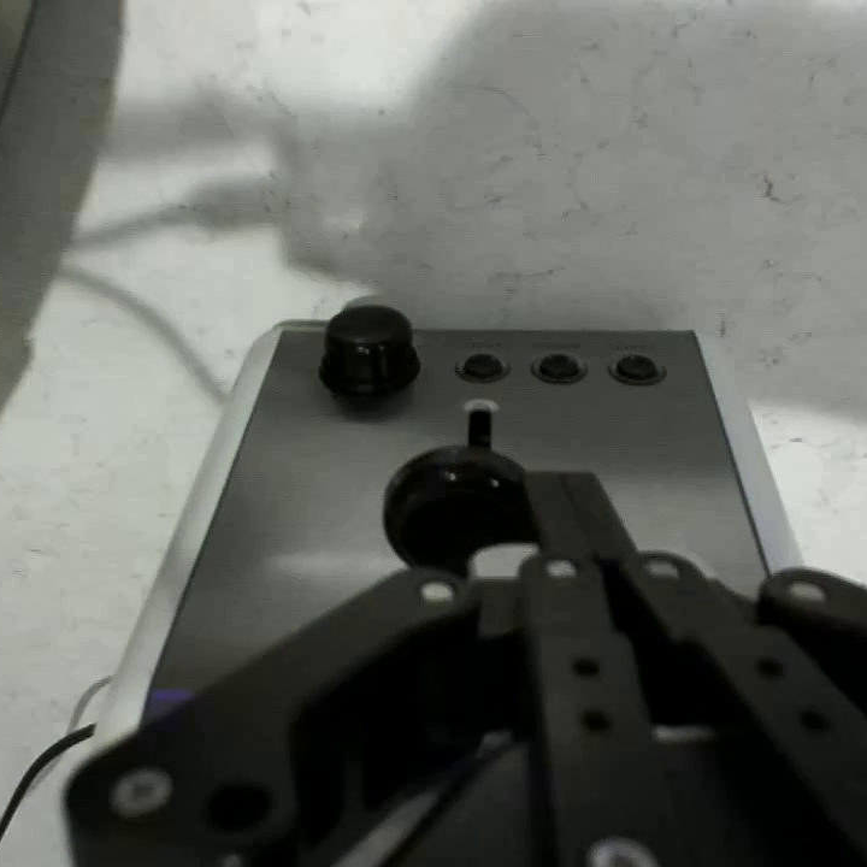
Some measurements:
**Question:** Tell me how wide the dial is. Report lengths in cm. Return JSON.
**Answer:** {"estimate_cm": 2.6}

